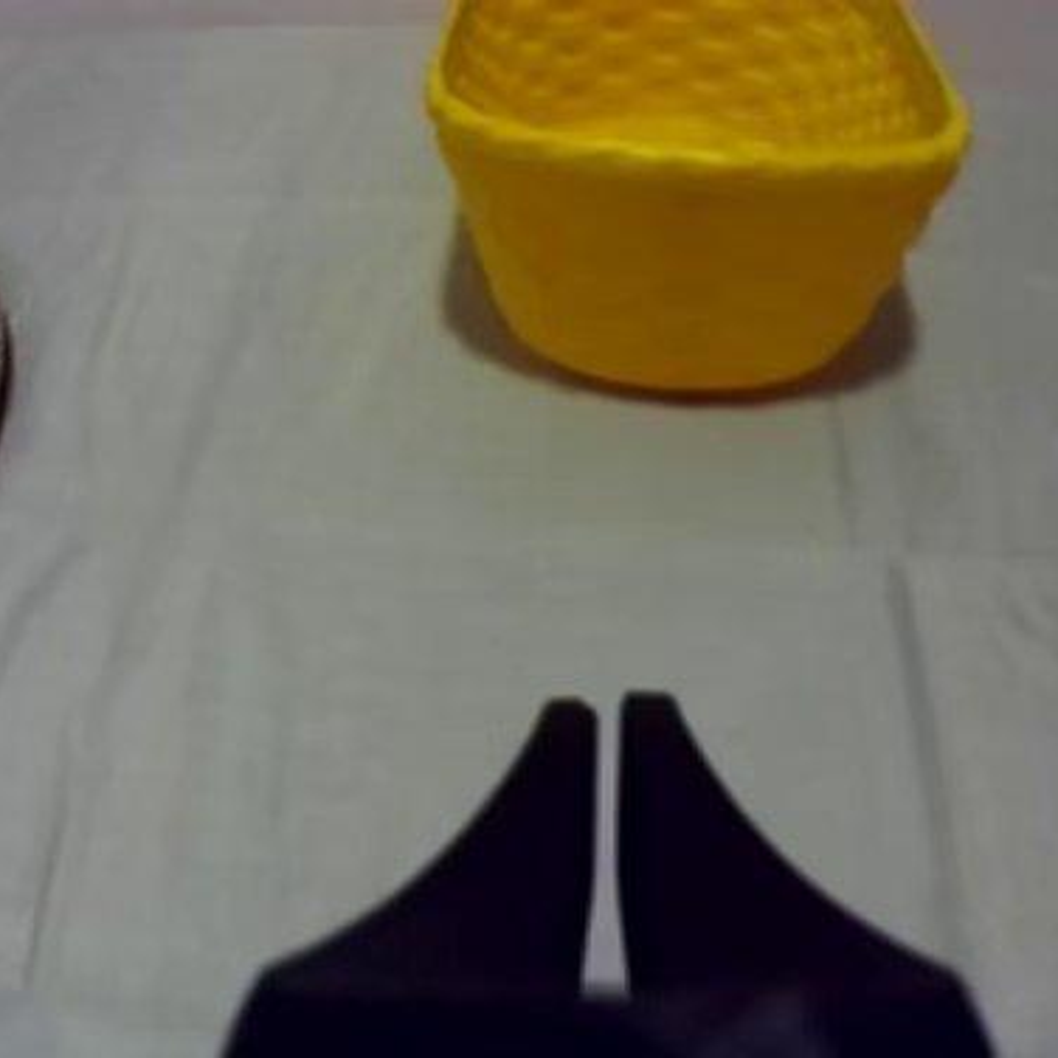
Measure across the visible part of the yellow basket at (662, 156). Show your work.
Actual span ≈ 15.2 cm
Edge pixels: (460, 195), (938, 195)
Span in the image = 938 - 460 = 478 px
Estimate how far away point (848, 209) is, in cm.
31.6
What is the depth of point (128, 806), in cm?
26.0
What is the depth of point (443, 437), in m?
0.36
